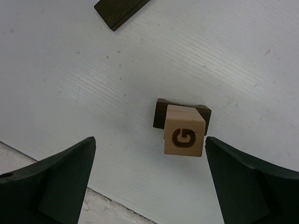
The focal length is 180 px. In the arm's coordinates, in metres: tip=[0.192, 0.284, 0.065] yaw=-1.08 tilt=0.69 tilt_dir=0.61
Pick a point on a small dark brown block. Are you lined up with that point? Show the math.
Small dark brown block: at (161, 109)
Where the gripper would land if it went straight down: (157, 122)
Offset right in the image ~ 0.005 m
Offset up in the image ~ 0.014 m
Image right, in the arm's axes = (cos(yaw), sin(yaw)) = (cos(-1.08), sin(-1.08)) = (0.471, -0.882)
Image up, in the arm's axes = (-sin(yaw), cos(yaw)) = (0.882, 0.471)
Move = offset right * image right + offset up * image up = 0.005 * (0.471, -0.882) + 0.014 * (0.882, 0.471) = (0.015, 0.002) m
Target = tip + move = (0.192, 0.284) + (0.015, 0.002) = (0.207, 0.286) m
Length of the move = sqrt(0.015**2 + 0.002**2) = 0.015 m
Lined up (within 0.02 m)? 0.015 < 0.02, so yes
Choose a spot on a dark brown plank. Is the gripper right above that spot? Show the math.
Dark brown plank: at (120, 8)
Where the gripper would land if it went straight down: (157, 122)
Offset right in the image ~ -0.040 m
Offset up in the image ~ 0.121 m
Image right, in the arm's axes = (cos(yaw), sin(yaw)) = (cos(-1.08), sin(-1.08)) = (0.471, -0.882)
Image up, in the arm's axes = (-sin(yaw), cos(yaw)) = (0.882, 0.471)
Move = offset right * image right + offset up * image up = -0.040 * (0.471, -0.882) + 0.121 * (0.882, 0.471) = (0.088, 0.092) m
Target = tip + move = (0.192, 0.284) + (0.088, 0.092) = (0.280, 0.376) m
Length of the move = sqrt(0.088**2 + 0.092**2) = 0.127 m
Lined up (within 0.02 m)? 0.127 >= 0.02, so no
